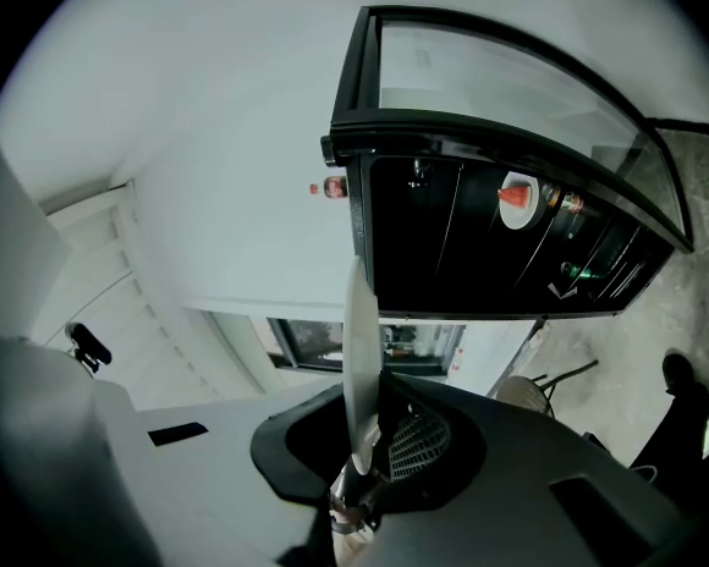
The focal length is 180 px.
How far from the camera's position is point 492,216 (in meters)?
0.441

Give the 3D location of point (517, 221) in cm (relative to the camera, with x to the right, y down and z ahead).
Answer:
(37.6, -14.8, 32.4)

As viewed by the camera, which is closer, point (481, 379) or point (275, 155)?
point (275, 155)

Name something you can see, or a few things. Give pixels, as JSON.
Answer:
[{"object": "plate", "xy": [360, 352]}]

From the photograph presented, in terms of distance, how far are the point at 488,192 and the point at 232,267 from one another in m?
1.170

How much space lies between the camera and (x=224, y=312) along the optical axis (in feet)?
3.650

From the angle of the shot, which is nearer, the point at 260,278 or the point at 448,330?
the point at 260,278

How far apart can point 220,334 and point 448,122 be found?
2.175 meters

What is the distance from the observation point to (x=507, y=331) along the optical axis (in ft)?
2.698

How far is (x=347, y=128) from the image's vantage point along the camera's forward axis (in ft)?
0.472

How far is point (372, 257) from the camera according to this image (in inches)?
12.37

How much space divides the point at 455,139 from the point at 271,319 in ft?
5.171

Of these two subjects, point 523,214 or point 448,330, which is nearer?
point 523,214

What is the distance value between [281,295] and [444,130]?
975 millimetres

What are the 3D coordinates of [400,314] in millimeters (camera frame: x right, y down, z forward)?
(108, 74, 422)

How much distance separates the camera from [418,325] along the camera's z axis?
1322mm

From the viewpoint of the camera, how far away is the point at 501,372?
99.9cm

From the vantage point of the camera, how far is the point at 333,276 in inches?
33.26
